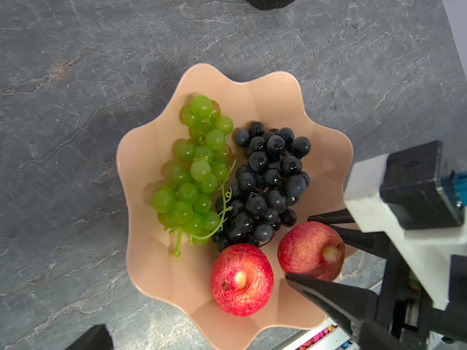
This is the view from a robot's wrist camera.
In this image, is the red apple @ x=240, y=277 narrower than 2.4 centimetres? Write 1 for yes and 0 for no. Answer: 0
